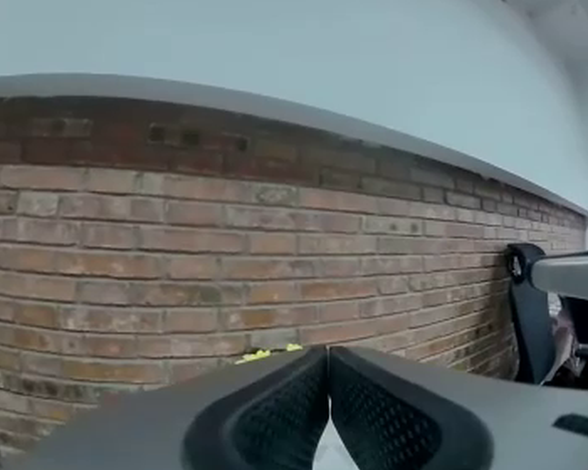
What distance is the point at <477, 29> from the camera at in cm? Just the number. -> 75.4
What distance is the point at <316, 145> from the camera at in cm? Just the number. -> 62.9
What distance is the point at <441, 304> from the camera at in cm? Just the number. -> 75.7
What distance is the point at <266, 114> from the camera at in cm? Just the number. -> 52.2
